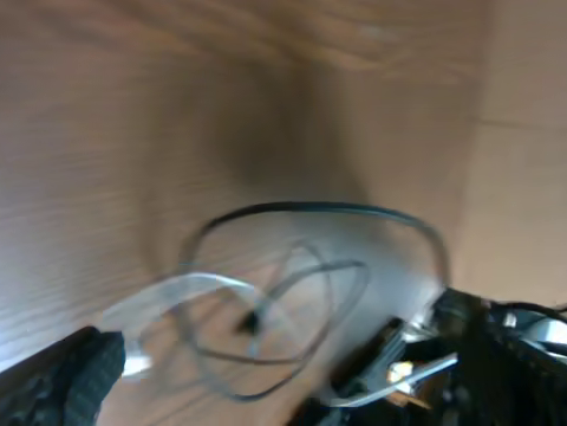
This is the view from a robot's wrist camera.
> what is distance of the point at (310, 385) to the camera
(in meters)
0.463
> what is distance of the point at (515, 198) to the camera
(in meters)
0.820
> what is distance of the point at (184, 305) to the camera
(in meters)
0.282
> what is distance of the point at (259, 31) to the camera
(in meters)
0.284
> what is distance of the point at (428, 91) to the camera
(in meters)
0.574
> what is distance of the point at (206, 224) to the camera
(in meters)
0.282
